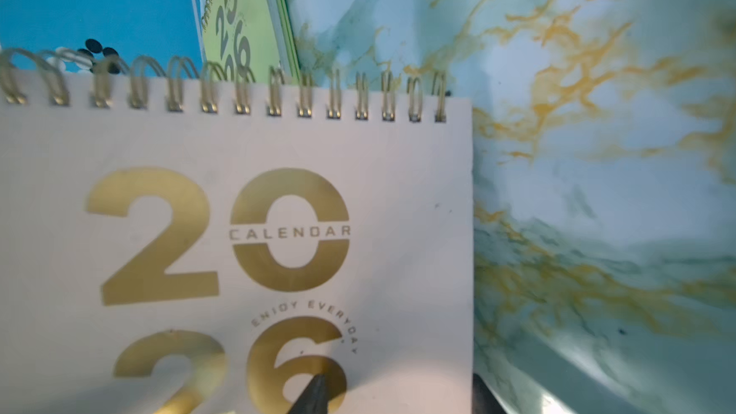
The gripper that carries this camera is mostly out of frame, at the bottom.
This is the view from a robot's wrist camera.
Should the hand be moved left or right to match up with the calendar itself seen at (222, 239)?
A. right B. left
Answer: B
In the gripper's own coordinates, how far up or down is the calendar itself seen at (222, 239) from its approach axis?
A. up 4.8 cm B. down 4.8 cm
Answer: A
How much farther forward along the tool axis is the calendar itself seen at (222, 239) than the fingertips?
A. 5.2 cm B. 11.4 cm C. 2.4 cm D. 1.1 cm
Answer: D
